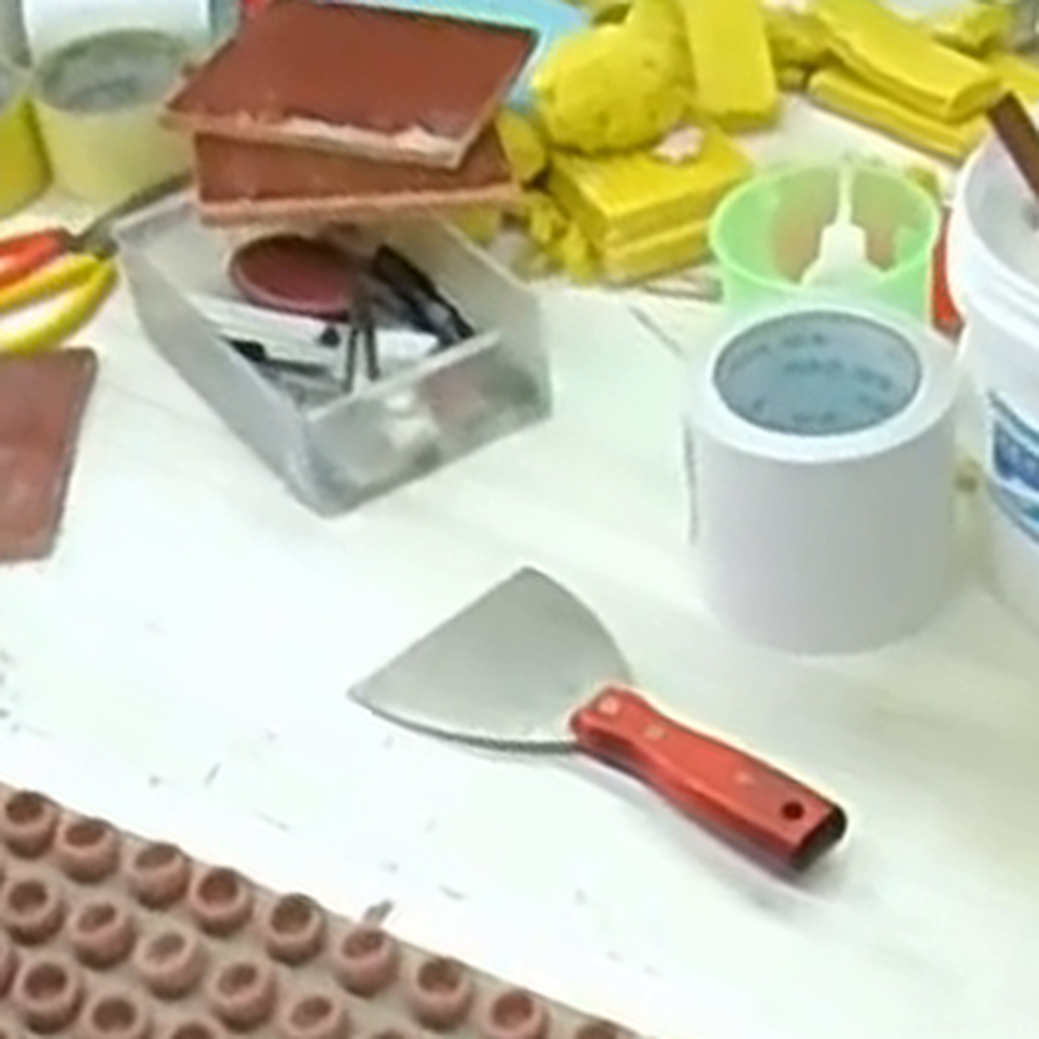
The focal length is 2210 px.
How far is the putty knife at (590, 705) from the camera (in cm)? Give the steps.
Edges: (387, 660), (844, 837)
Physical size across the line of sight ≈ 18.9 cm
Apparent size = √((844 - 387)² + (837 - 660)²) = 490 px
Depth = focal length · physical size / apparent size = 2210 · 18.9 / 490 = 85.2 cm
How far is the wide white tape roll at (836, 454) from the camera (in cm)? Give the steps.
Edges: (818, 300), (818, 655)
Physical size across the line of sight ≈ 14.4 cm
Apparent size = 655 - 300 = 355 px
Depth = focal length · physical size / apparent size = 2210 · 14.4 / 355 = 89.6 cm
